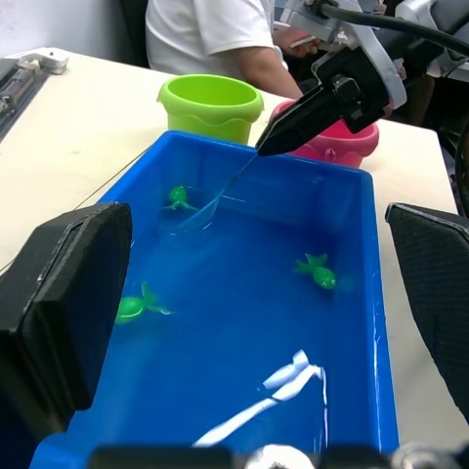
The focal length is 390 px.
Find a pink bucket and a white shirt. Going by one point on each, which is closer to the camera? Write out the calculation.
Pink bucket: at (336, 146), depth ≈ 33.8 cm
White shirt: at (189, 31), depth ≈ 86.7 cm
Depths: 33.8 < 86.7
Closer to the camera: pink bucket
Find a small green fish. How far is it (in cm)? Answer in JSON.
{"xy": [178, 195], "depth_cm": 36.7}
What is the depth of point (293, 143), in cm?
30.1
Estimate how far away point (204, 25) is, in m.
0.842
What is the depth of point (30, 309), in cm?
5.6
